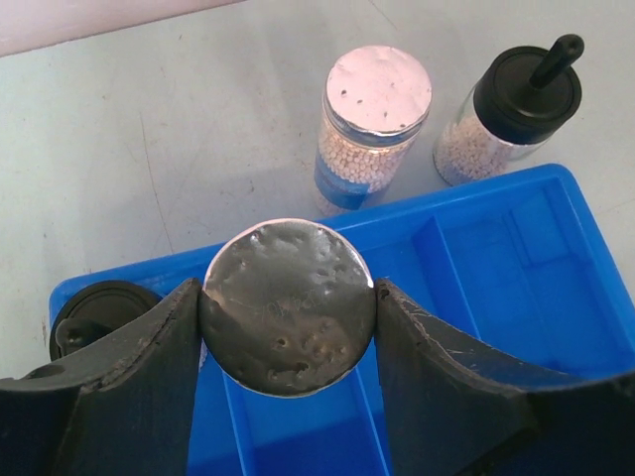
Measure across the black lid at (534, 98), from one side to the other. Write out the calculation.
Real size: about 6.3 cm
Edge pixels: (522, 46), (544, 139)
Size in the image = sqrt((544 - 522)^2 + (139 - 46)^2) = 96 px
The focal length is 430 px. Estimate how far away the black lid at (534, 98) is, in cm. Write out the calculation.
Depth = focal length * real size / size in the image = 430 * 6.3 / 96 = 28.2 cm
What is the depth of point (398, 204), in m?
0.274
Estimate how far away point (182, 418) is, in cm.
10.6
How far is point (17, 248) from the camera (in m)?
0.351
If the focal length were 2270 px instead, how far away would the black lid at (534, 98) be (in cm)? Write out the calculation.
Depth = focal length * real size / size in the image = 2270 * 6.3 / 96 = 149.0 cm
